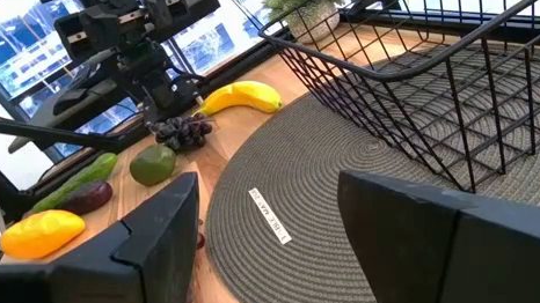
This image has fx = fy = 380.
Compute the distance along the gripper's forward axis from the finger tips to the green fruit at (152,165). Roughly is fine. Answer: 38 cm.
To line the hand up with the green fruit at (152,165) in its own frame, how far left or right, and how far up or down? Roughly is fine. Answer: Left by 13 cm and down by 19 cm.
